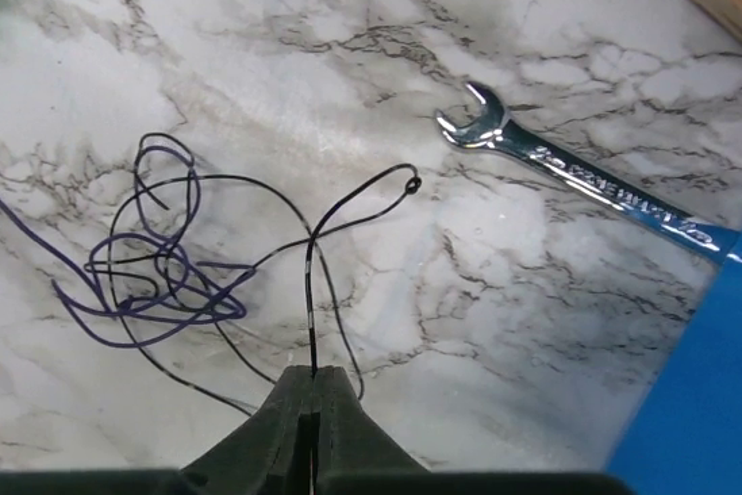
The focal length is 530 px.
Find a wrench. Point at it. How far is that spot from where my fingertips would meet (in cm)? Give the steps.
Where the fingertips would meet: pixel (317, 380), depth ≈ 14.9 cm
Wrench: pixel (492, 131), depth ≈ 20.1 cm
Forward = object depth − fingertip depth = 20.1 − 14.9 = 5.2 cm
Right of the fingertips ≈ 6.4 cm
Down from the fingertips ≈ -8.7 cm
Total distance = √(forward² + right² + down²) = √(5.2² + 6.4² + (-8.7)²) = 12.0 cm
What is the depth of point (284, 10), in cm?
20.9
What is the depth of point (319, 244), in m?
0.219
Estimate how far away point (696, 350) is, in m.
0.195
